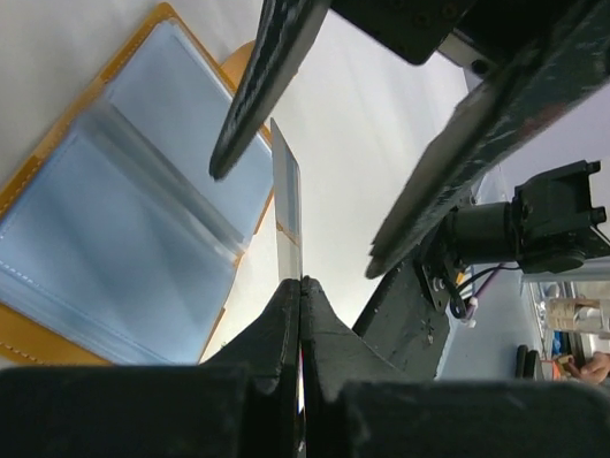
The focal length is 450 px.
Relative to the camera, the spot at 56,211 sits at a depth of 15.0 centimetres.
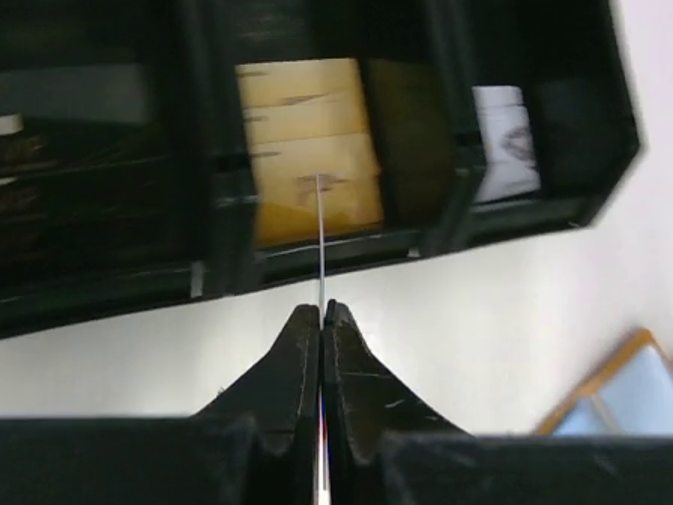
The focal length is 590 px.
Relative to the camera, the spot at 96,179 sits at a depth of 29.1 centimetres.
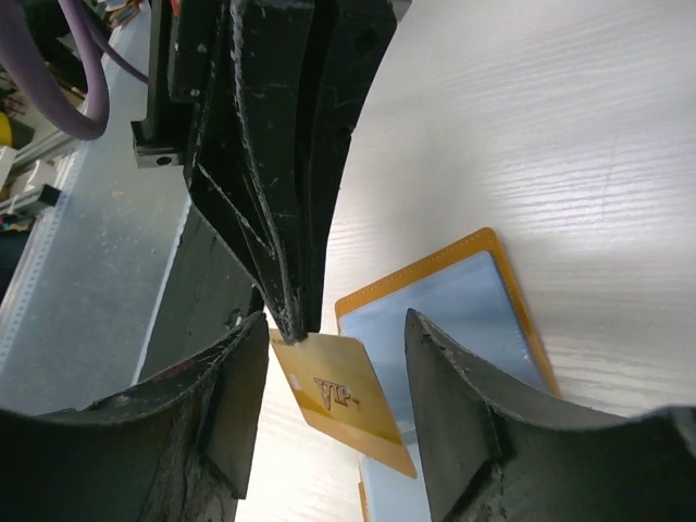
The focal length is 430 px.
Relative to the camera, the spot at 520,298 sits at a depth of 19.5 centimetres.
